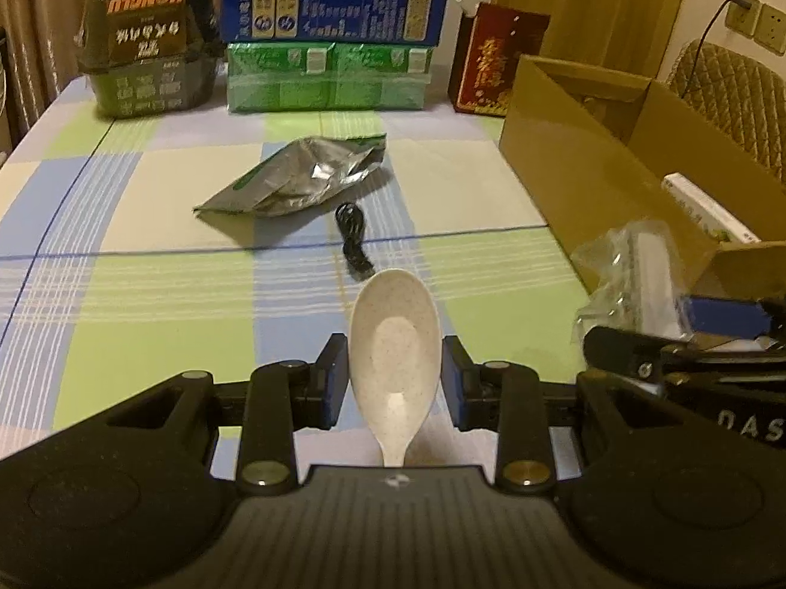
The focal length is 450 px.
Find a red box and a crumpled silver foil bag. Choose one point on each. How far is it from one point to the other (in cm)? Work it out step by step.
Red box: pixel (495, 60), depth ≈ 54.5 cm
Crumpled silver foil bag: pixel (304, 179), depth ≈ 39.1 cm
Offset in the image plane ≈ 27.9 cm
Depth offset = 54.5 - 39.1 = 15.4 cm
Straight-line distance = √(offset in the image plane² + depth offset²) = √(27.9² + 15.4²) = 31.9 cm
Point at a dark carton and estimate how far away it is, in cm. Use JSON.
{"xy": [148, 48], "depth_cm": 43.9}
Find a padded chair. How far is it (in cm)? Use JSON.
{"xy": [759, 120], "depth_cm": 61.5}
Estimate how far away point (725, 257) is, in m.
0.228
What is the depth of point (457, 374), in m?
0.111
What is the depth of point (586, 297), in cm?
36.4
